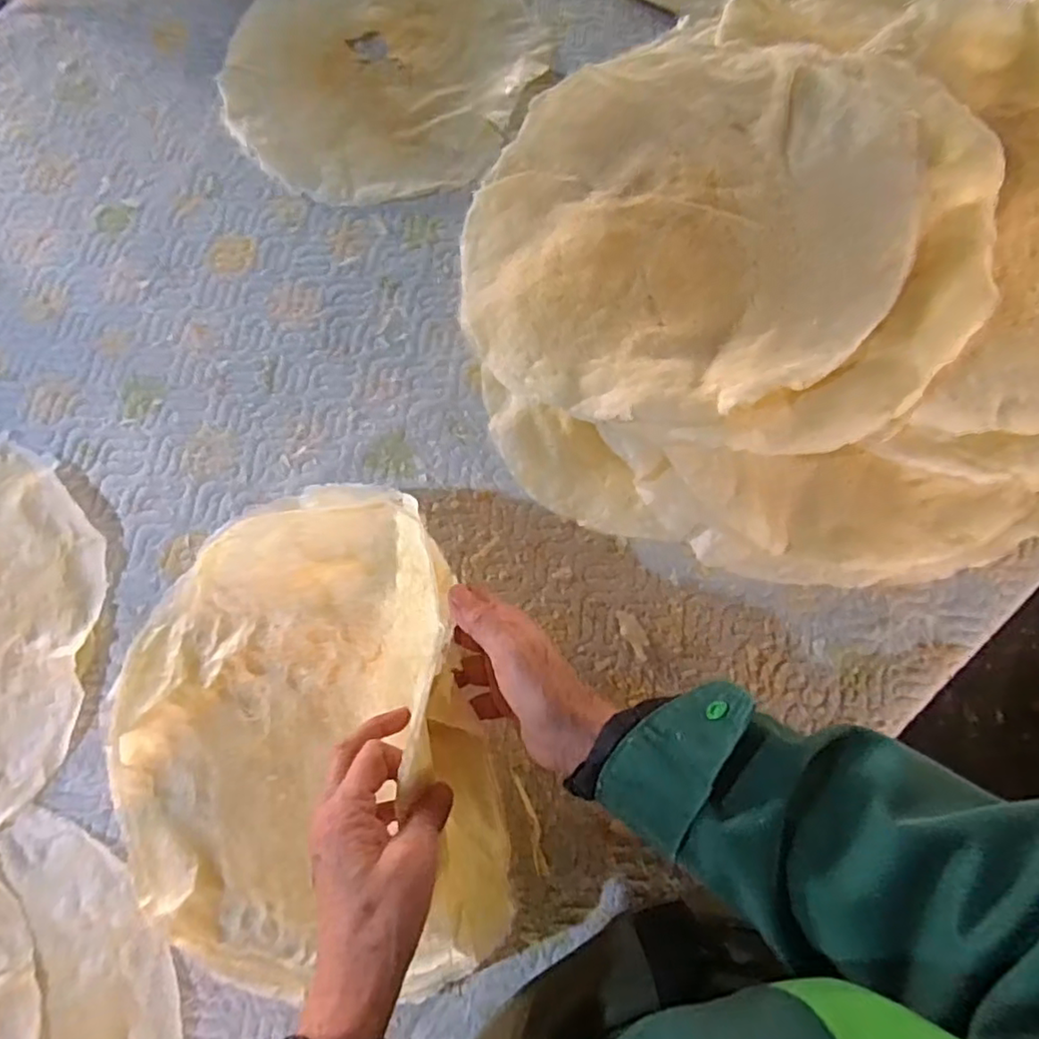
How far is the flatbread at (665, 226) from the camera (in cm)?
51.2
